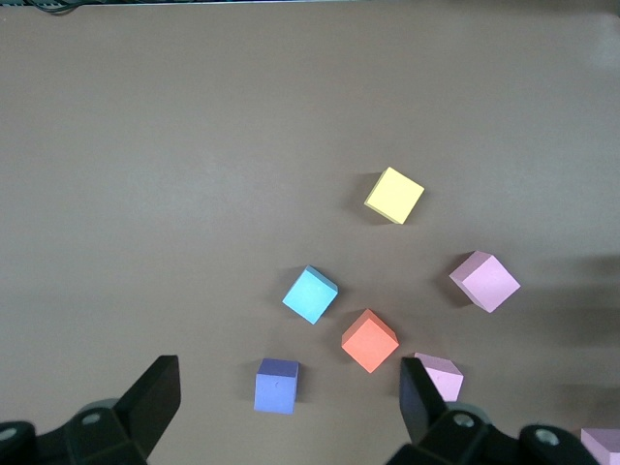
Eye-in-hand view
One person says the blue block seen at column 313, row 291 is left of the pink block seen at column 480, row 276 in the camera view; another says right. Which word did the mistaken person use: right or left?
right
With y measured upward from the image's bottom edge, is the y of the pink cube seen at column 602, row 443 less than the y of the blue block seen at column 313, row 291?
yes
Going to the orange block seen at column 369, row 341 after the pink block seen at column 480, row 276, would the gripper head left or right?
left
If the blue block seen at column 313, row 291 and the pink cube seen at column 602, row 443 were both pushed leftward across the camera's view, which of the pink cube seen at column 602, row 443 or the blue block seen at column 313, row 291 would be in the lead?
the blue block
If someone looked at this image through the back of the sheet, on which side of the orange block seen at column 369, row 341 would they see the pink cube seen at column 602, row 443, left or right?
left
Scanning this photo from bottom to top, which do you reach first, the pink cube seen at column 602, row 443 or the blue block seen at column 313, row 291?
the pink cube
